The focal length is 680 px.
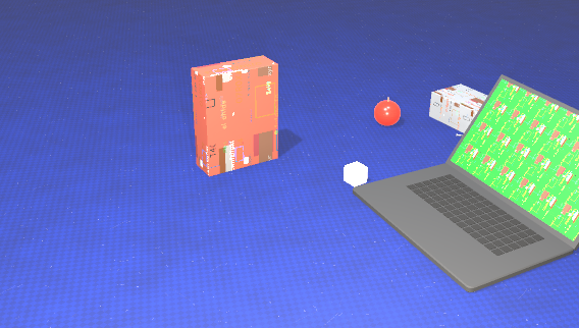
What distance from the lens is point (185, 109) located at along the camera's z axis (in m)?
1.684

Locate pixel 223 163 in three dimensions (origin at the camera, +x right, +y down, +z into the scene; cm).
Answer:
(-13.2, -0.1, 139.3)

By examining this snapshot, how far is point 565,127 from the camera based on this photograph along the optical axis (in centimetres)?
124.0

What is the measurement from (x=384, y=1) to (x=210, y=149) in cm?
151.4

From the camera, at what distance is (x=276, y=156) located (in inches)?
57.43

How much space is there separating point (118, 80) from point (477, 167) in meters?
0.986

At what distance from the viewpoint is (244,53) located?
81.14 inches

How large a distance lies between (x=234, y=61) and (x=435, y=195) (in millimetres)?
476

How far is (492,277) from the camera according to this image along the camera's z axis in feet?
3.539

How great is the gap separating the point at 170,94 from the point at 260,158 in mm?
442

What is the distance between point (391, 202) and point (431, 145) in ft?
0.984

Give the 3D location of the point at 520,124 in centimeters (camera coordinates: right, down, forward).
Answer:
(45.5, -7.7, 131.7)

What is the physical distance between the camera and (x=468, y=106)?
1564 mm

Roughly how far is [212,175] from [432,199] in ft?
1.450

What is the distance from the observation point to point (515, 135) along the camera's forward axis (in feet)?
4.323

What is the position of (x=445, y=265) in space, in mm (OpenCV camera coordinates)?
(257, 167, 1108)

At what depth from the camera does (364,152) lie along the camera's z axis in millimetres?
1493

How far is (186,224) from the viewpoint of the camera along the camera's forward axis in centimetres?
123.4
